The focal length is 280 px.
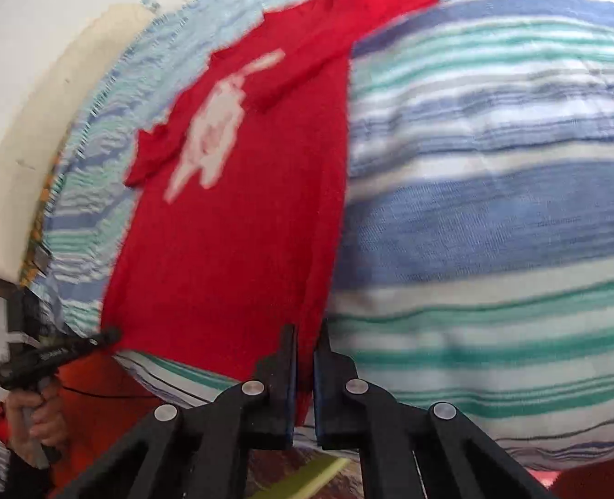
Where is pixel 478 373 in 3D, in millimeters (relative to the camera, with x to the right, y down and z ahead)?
(64, 46, 84)

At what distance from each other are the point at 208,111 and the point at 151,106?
43.3 cm

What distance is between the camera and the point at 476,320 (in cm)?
9.2

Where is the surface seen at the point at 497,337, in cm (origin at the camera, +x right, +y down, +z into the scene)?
(7.2, 3.2, 8.5)

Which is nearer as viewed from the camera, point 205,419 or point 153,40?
point 205,419

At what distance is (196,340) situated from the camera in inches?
7.14

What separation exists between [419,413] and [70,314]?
2.449ft

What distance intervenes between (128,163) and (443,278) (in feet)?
2.158

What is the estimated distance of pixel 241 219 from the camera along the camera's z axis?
19.2 centimetres

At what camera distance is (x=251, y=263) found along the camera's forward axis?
170 millimetres

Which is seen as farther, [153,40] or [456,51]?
[153,40]

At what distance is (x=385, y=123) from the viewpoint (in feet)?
0.503

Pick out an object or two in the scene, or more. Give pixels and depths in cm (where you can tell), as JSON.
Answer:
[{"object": "sweater", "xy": [225, 238], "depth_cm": 19.6}, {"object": "cream headboard cushion", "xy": [47, 151]}]

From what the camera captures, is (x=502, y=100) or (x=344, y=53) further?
(x=344, y=53)

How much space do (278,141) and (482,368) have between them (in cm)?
18.7

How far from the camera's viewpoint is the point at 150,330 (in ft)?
0.752

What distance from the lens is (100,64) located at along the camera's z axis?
0.846 m

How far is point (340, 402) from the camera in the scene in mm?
75
